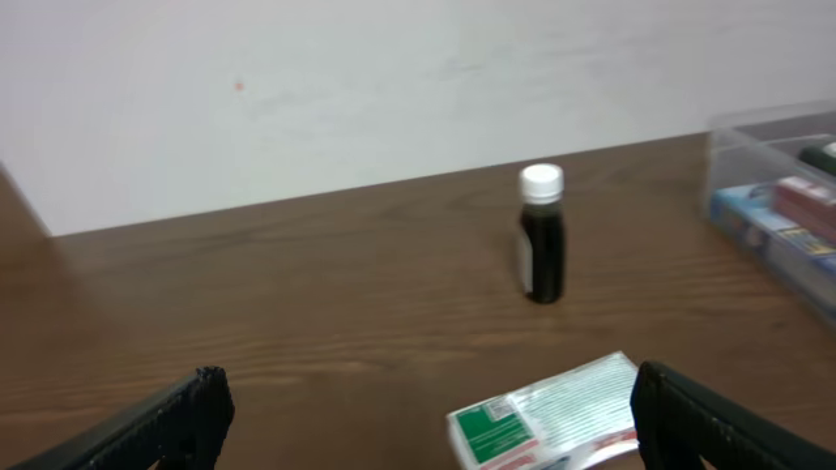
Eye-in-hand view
- Can you estimate how wide the bottle at (541, 176) actually is?
- approx. 3 cm
